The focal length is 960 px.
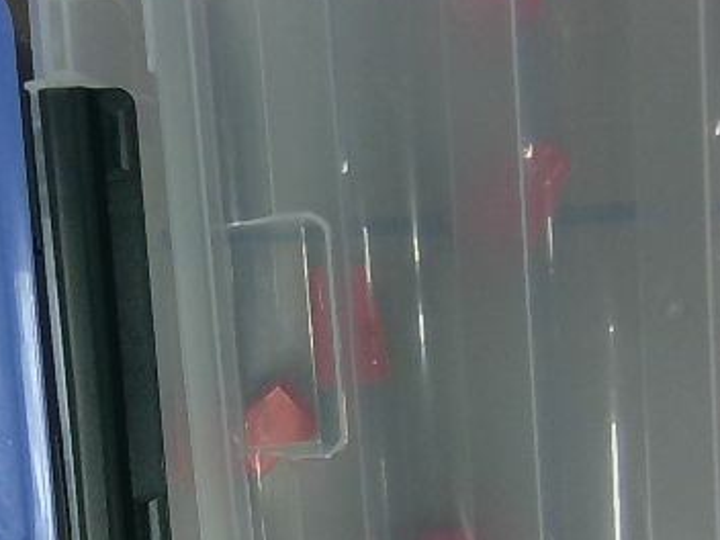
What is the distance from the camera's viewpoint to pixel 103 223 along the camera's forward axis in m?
0.287

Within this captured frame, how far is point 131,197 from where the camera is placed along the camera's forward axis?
290 mm

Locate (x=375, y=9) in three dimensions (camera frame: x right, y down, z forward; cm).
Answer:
(0.7, -12.0, 44.6)

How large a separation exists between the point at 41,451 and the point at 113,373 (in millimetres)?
173

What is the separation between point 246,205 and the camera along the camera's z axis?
45.6cm

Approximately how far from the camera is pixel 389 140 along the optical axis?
1.491 ft

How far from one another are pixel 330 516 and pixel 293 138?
185mm

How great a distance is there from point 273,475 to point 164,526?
0.524 ft

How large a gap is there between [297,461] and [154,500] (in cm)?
16.6

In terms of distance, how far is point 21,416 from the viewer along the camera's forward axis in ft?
1.486

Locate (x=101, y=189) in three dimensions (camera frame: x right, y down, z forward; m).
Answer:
(-0.079, -0.025, 0.287)

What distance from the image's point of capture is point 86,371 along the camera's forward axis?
288mm

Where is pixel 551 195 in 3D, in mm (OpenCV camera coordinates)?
(88, -35, 459)

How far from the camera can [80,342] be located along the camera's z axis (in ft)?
0.940

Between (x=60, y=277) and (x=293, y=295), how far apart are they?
0.608 ft

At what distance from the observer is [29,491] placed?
453 mm

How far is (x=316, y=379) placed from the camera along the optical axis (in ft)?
1.519
